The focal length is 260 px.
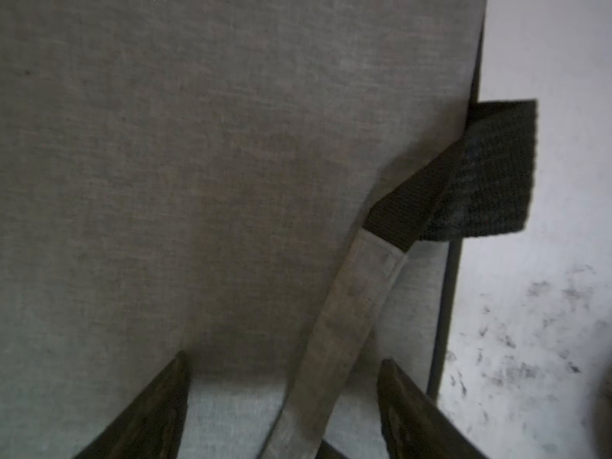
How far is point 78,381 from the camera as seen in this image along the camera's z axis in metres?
0.089

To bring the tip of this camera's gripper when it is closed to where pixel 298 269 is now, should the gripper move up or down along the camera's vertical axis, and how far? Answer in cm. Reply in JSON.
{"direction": "up", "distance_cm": 3.6}

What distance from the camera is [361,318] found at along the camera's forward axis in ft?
0.323

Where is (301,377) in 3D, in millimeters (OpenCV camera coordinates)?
(-2, 54, 100)

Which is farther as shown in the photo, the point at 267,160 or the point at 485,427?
the point at 485,427

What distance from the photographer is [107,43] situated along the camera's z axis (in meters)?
0.080

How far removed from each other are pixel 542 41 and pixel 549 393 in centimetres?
17.0

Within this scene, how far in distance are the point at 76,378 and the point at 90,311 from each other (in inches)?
0.99

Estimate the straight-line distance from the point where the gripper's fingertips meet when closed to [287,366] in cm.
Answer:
0.6

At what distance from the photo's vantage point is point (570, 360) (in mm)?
151

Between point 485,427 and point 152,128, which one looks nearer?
point 152,128

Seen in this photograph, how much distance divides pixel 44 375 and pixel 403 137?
156 millimetres

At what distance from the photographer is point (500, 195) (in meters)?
0.088

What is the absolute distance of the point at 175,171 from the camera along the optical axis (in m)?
0.087

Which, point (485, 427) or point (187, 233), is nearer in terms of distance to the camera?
point (187, 233)

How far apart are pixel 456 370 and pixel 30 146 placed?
206mm

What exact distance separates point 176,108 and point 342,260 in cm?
7.9

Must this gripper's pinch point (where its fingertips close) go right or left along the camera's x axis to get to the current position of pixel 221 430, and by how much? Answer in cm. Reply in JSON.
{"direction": "left", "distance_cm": 2.5}

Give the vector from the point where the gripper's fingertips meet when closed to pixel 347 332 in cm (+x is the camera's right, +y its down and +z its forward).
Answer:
(2.4, -1.4, 0.4)

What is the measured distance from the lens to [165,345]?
0.306 feet

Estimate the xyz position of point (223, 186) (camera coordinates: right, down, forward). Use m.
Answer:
(-0.030, -0.014, 0.090)

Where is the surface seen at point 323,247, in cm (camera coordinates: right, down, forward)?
(0.6, 0.6, 9.9)

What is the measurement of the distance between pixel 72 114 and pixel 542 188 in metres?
0.208

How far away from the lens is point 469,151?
8.7cm

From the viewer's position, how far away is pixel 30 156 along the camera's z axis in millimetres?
79
